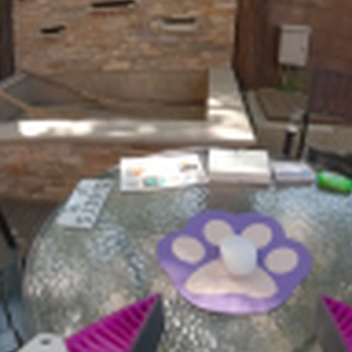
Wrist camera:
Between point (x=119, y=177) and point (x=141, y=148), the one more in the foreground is point (x=119, y=177).
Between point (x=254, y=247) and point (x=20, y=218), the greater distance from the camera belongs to point (x=20, y=218).
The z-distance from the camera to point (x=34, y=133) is 1.8 m.
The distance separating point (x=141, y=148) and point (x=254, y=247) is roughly 1.3 m.
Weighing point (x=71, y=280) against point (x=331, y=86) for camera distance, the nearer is point (x=71, y=280).
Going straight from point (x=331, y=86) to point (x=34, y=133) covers 1.7 m.
